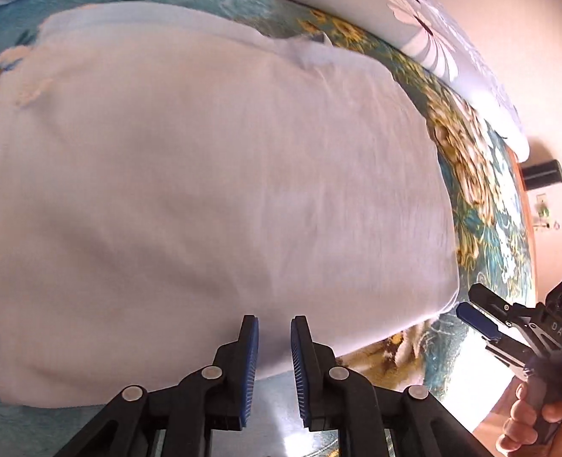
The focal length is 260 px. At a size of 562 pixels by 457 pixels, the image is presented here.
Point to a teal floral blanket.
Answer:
[479, 192]

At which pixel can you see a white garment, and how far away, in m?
[203, 192], 0.133 m

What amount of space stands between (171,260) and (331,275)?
96 mm

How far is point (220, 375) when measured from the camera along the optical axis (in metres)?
0.070

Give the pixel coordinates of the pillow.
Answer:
(436, 26)

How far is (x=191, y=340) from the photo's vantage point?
11.4cm

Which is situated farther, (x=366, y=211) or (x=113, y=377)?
(x=366, y=211)

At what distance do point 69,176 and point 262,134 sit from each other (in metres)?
0.117

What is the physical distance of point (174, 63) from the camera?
14.2 centimetres

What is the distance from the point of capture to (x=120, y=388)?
9.4 centimetres

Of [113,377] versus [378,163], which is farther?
[378,163]

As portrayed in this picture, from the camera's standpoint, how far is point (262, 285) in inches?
5.47

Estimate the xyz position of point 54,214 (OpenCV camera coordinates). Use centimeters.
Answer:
(-11.3, -1.0, 9.4)

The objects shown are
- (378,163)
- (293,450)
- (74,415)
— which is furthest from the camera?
(378,163)

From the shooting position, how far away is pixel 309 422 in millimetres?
61

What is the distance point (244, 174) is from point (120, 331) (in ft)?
0.351

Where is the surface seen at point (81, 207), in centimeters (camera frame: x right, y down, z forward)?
(-9.8, -1.3, 10.2)

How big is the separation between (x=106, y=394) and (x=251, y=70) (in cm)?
22.0

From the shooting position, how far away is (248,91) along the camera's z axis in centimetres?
15.8

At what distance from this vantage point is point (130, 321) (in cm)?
10.5
